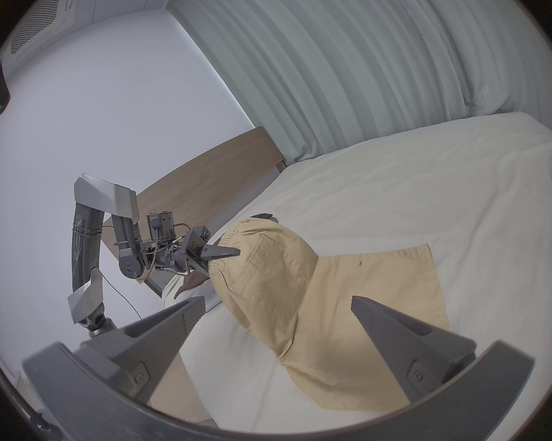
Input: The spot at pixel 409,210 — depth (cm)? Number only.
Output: 32.5
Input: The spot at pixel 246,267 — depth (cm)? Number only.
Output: 25.3
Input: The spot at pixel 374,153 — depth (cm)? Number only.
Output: 72.2
